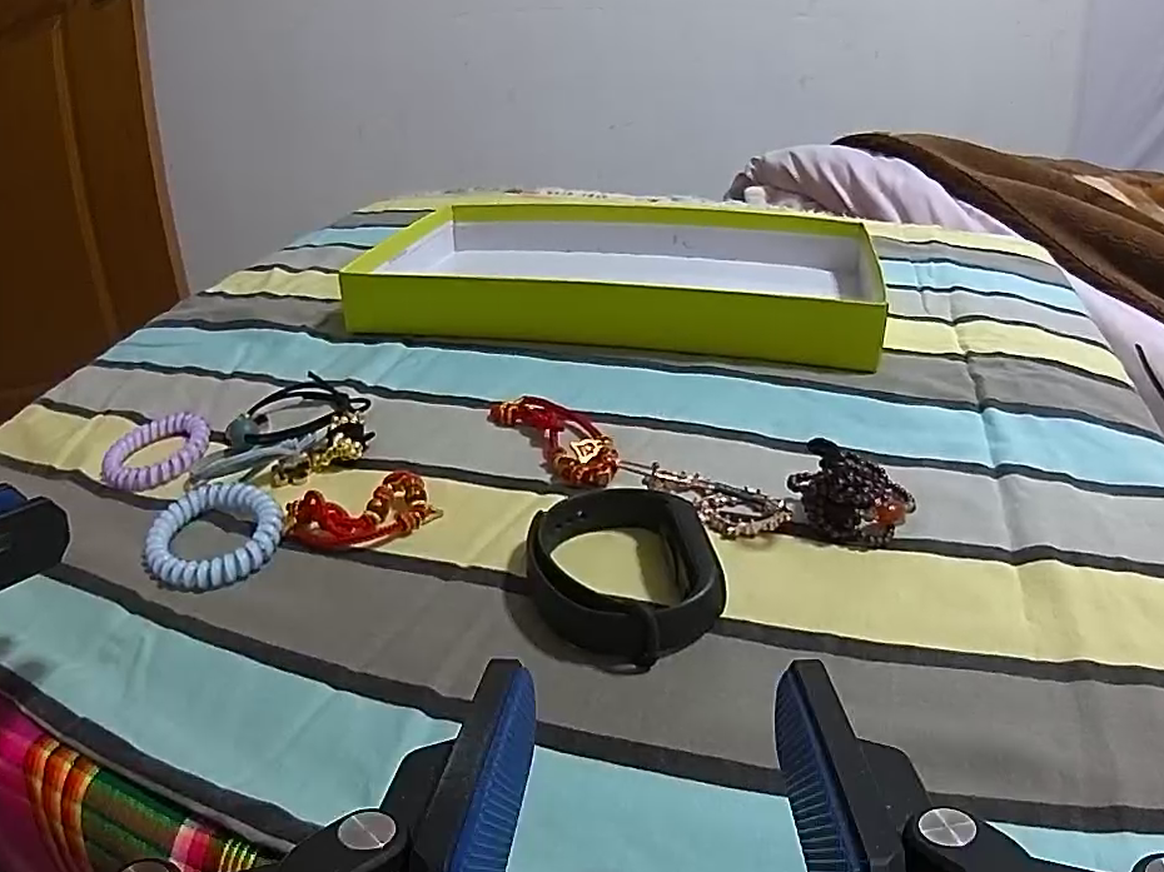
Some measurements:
Q1. I need the image direction: is the black wristband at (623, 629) up or down from the lime-green tray at (749, 262) in this shot?
A1. Down.

Q2. For the black wristband to reach the lime-green tray at (749, 262), which depth direction relative to the camera is needed: farther or closer?
A2. Farther.

Q3. Robot gripper fingers open to 9 cm: is the black wristband too wide to fit between them?
A3. No.

